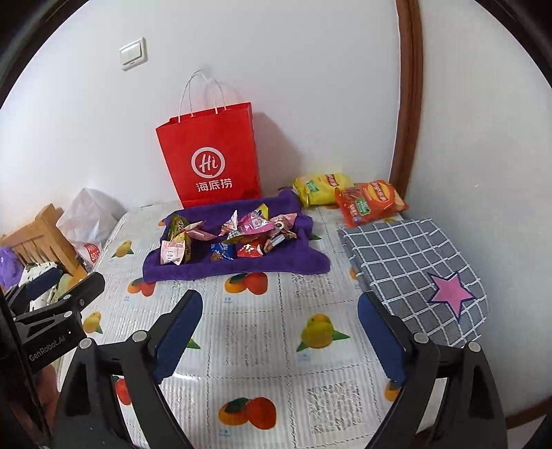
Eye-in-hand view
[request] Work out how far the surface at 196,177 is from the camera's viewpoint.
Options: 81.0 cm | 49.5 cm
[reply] 49.5 cm
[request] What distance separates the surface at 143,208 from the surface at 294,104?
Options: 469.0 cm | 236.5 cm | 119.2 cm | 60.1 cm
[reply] 60.1 cm
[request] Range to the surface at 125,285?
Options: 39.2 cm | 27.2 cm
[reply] 39.2 cm
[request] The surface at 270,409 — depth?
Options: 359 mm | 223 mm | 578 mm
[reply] 223 mm
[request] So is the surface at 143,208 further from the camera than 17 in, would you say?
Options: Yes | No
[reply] Yes
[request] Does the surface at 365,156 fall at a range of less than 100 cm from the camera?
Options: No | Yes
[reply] Yes
